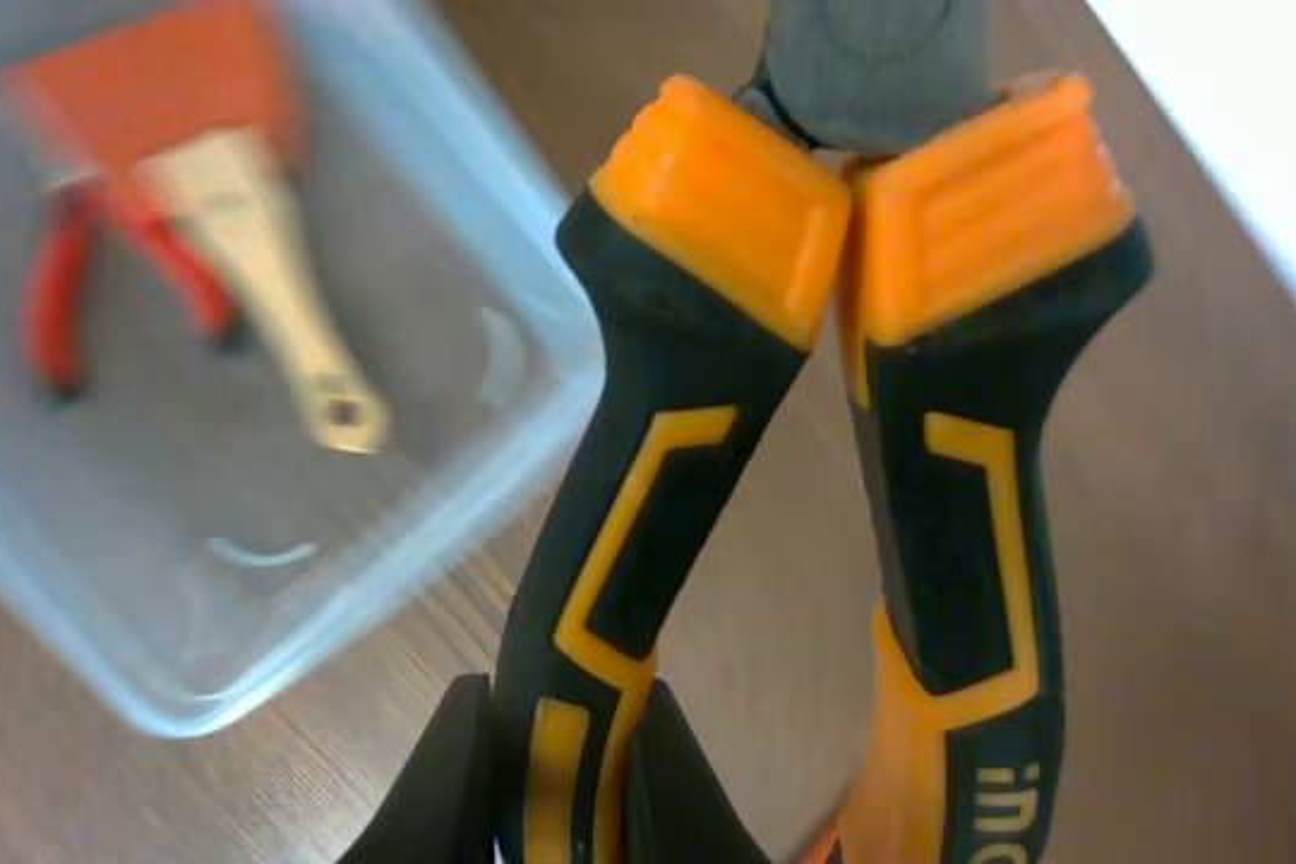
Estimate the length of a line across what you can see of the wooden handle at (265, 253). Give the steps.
True span ≈ 13.2 cm
Opposite edges: (190, 141), (385, 432)
Apparent span = √((385 - 190)² + (432 - 141)²) = 350 px
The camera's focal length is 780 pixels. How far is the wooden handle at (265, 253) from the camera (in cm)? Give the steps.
Depth = focal length × true span / apparent span = 780 × 13.2 / 350 = 29.4 cm
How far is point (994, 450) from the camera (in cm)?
6.5
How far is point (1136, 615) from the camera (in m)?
0.377
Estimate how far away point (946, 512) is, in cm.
6.6
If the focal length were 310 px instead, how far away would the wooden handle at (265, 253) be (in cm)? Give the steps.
Depth = focal length × true span / apparent span = 310 × 13.2 / 350 = 11.7 cm
